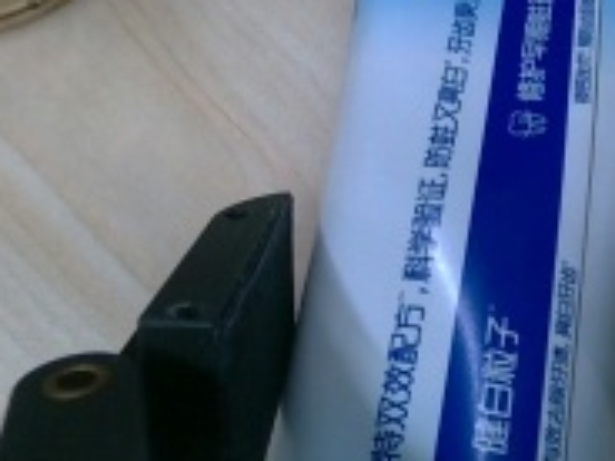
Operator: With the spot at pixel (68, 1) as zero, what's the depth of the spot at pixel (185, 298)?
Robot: -6.9 cm
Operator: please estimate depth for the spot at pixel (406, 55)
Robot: 10.8 cm
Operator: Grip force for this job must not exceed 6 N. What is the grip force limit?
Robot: The grip force limit is 6 N.
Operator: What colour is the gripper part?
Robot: Black
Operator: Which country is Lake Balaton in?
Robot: Lake Balaton is in Hungary.
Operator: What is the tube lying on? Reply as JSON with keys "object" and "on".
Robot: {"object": "tube", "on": "wood-grain surface"}
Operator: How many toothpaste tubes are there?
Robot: There is one toothpaste tube.
